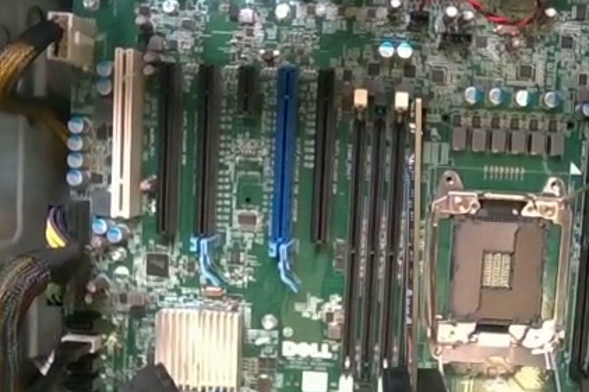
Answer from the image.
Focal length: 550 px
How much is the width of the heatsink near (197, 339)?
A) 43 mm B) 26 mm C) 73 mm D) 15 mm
A) 43 mm
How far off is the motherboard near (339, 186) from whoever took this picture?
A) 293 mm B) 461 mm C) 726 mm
A) 293 mm
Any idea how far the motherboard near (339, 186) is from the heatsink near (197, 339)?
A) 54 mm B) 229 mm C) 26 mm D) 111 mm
D) 111 mm
